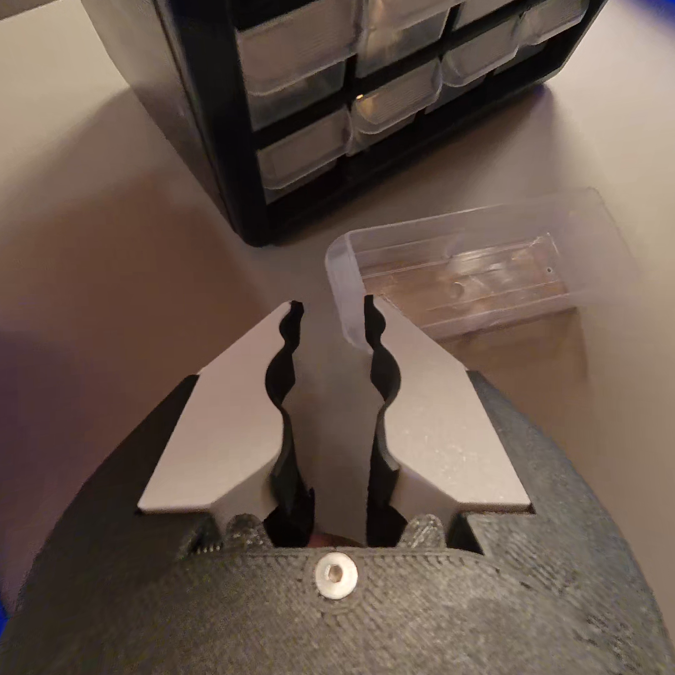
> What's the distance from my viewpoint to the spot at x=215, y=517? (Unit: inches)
2.5 inches.
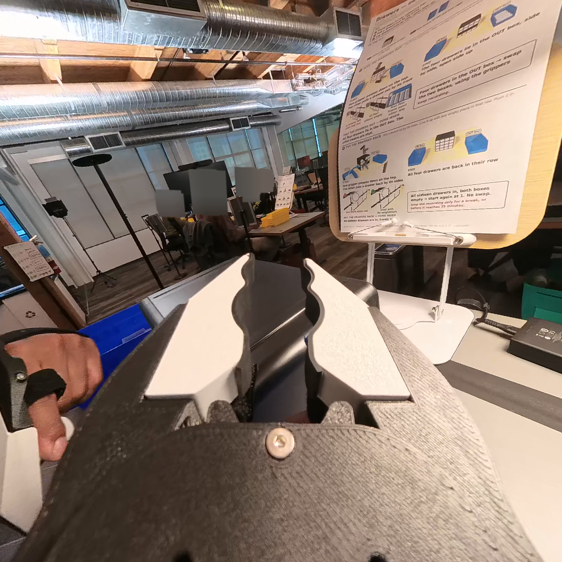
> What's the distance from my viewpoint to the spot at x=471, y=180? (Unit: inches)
12.9 inches.
